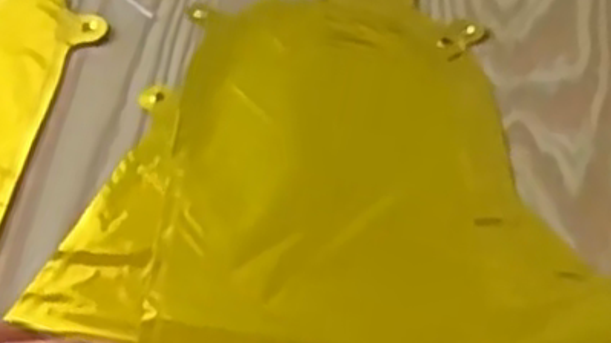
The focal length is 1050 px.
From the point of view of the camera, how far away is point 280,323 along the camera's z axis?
1.259 ft

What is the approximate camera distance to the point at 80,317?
37.9 centimetres

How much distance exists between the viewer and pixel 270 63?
46.3cm

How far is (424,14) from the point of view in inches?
19.45

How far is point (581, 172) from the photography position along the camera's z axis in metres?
0.44

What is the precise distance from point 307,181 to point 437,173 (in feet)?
0.18

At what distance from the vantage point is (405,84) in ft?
1.52

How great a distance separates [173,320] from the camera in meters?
0.38

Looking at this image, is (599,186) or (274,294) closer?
(274,294)

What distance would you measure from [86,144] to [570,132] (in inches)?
8.16

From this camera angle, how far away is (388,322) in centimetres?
39.0

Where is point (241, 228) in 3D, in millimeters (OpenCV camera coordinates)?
(-25, 22, 406)

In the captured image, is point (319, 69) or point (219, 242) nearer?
point (219, 242)

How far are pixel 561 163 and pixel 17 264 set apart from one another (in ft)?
0.74

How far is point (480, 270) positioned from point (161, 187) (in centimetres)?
12.8

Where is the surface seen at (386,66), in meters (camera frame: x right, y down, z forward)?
(0.036, -0.047, 0.469)

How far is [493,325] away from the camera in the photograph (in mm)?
392

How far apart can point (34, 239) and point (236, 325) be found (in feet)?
0.28

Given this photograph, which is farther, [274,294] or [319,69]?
[319,69]

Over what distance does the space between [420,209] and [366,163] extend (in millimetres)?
30

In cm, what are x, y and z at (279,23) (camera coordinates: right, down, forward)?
(-1.2, -6.7, 47.9)
